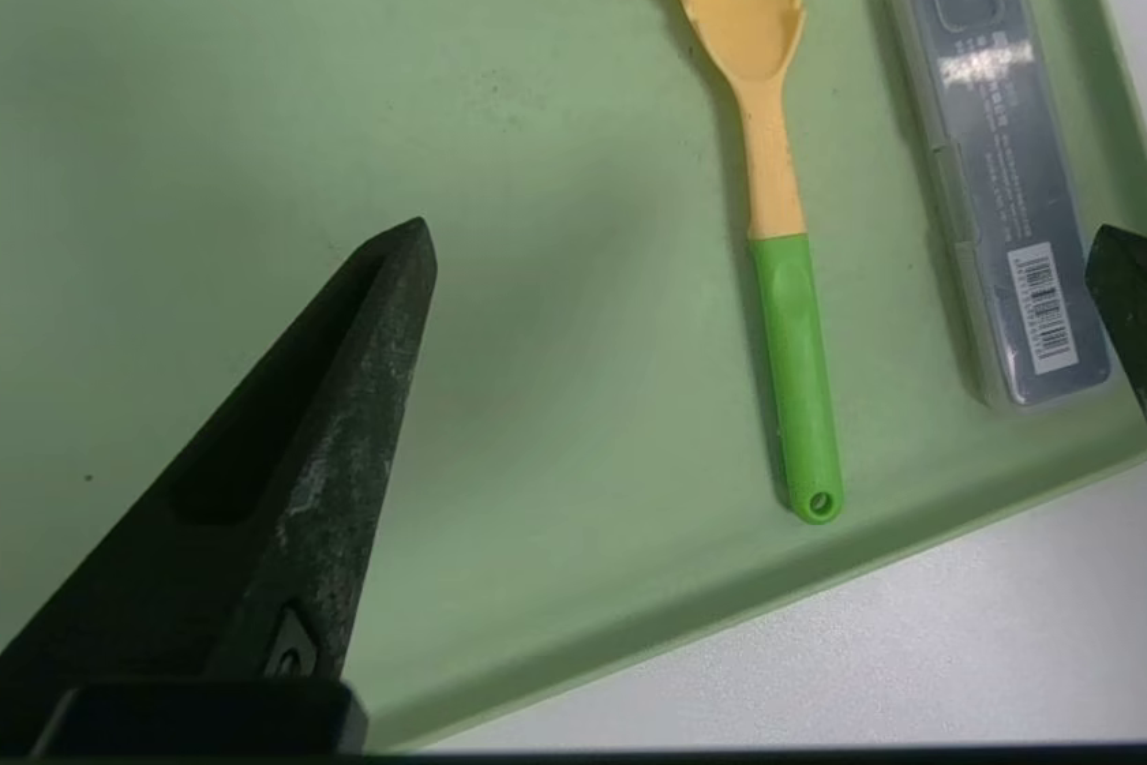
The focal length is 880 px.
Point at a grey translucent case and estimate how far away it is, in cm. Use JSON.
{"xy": [1001, 177], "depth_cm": 23.6}
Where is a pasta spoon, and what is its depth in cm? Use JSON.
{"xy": [769, 177], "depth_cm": 22.8}
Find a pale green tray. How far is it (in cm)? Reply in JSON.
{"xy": [169, 57], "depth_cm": 21.9}
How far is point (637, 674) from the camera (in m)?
0.23
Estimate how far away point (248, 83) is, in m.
0.22
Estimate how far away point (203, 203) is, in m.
0.22
